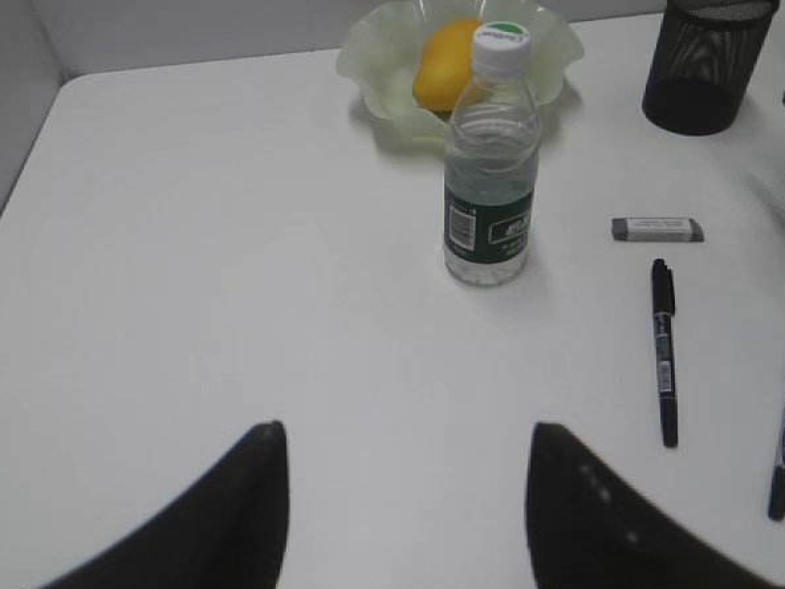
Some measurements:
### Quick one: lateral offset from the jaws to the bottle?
5.4 cm right

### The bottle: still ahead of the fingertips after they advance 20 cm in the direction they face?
yep

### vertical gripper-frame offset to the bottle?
3.1 cm up

